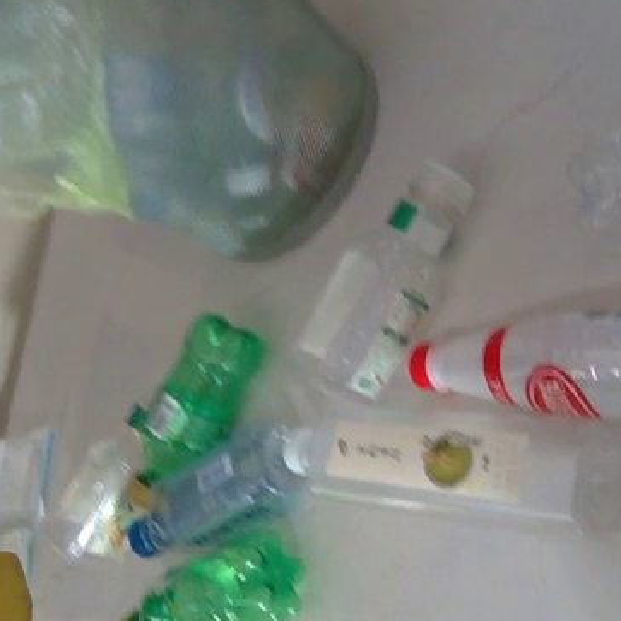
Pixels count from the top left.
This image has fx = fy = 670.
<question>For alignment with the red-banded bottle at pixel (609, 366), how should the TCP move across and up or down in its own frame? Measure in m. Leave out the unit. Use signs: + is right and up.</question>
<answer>(0.117, -0.076)</answer>
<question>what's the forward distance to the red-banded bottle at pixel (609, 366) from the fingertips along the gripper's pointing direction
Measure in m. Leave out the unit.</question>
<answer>0.206</answer>
